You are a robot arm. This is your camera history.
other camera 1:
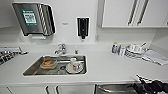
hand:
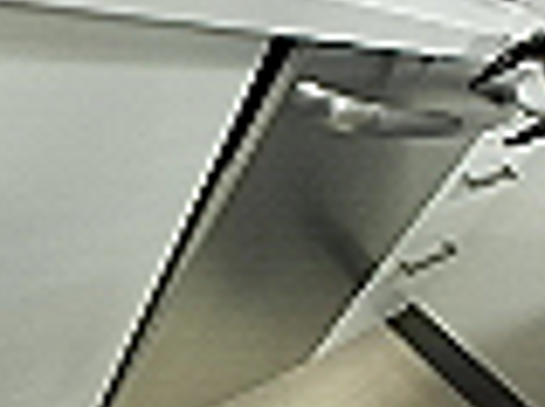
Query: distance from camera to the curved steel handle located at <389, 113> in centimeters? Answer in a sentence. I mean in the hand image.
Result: Along the camera's viewing axis, the curved steel handle located at <389, 113> is 64.0 cm out.
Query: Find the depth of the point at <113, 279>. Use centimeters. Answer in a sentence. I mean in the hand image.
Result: The camera is separated from the point at <113, 279> by 61.6 cm.
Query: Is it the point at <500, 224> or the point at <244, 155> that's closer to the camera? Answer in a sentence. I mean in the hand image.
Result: Of the point at <500, 224> and the point at <244, 155>, the camera is closer to the point at <244, 155>.
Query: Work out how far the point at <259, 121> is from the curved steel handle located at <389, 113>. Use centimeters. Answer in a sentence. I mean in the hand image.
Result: The segment joining the point at <259, 121> and the curved steel handle located at <389, 113> has a length of 14.8 cm.
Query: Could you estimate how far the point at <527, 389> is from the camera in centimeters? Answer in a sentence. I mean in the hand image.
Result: Measured from the camera, the point at <527, 389> is 159.3 cm away.
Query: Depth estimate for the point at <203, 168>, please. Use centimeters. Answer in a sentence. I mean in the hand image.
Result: Relative to the camera, the point at <203, 168> sits at a depth of 58.1 cm.
